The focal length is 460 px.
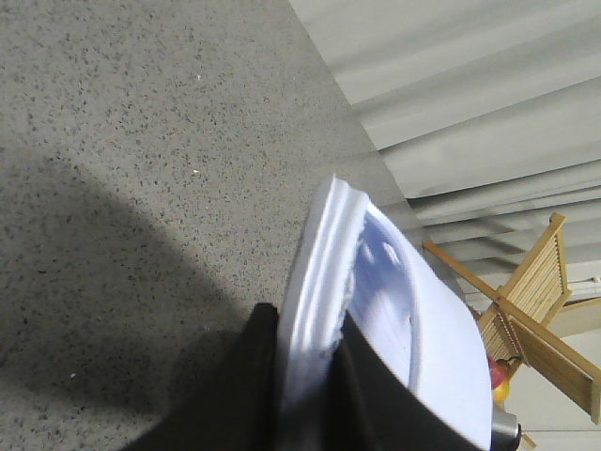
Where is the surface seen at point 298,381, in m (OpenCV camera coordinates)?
(-0.001, 0.037, 0.098)

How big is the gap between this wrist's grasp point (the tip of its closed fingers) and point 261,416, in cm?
4.2

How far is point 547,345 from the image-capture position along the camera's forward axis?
82.2cm

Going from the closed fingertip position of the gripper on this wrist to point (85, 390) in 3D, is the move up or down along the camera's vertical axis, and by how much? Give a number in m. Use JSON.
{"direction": "down", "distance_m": 0.057}

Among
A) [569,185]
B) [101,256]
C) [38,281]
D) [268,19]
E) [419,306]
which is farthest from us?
[569,185]

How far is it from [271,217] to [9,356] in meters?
0.254

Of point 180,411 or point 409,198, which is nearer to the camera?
point 180,411

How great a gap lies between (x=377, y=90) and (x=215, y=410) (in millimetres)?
663

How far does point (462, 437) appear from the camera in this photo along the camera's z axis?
0.066 meters

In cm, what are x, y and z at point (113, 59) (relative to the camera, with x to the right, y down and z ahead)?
(-11.5, -9.0, 28.6)

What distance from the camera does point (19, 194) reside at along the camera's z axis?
0.713ft

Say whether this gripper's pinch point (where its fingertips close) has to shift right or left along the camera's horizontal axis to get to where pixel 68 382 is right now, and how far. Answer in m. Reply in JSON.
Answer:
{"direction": "left", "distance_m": 0.110}

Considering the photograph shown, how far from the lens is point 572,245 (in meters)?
1.096

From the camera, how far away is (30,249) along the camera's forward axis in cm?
21.7

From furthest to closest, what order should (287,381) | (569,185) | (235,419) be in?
1. (569,185)
2. (287,381)
3. (235,419)

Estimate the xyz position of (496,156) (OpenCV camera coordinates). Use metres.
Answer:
(0.348, -0.090, 0.830)

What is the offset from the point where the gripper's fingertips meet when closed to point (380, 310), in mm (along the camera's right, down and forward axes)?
(29, 4, 50)

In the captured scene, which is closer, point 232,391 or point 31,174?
point 232,391

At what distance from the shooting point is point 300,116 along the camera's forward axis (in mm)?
532

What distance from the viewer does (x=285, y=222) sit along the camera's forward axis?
451 mm

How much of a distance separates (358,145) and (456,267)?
0.407 meters

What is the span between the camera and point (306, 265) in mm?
110

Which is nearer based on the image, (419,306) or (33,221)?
(419,306)

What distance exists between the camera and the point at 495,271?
1.232 m

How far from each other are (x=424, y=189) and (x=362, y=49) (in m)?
0.374

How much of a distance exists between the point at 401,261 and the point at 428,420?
0.286ft

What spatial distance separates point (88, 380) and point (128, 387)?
1.01 inches
